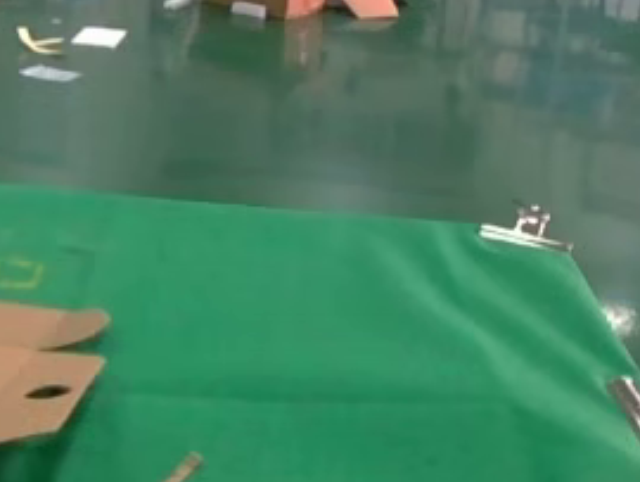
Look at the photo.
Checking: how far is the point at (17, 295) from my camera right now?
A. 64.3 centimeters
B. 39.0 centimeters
A.
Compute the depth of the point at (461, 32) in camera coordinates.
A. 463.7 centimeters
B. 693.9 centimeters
A.
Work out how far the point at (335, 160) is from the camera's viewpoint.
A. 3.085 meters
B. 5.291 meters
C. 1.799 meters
A.
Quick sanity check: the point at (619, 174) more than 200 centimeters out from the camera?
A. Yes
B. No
A.
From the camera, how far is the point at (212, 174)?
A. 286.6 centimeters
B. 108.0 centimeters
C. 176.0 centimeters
A.
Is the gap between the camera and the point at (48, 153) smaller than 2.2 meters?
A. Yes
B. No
B.
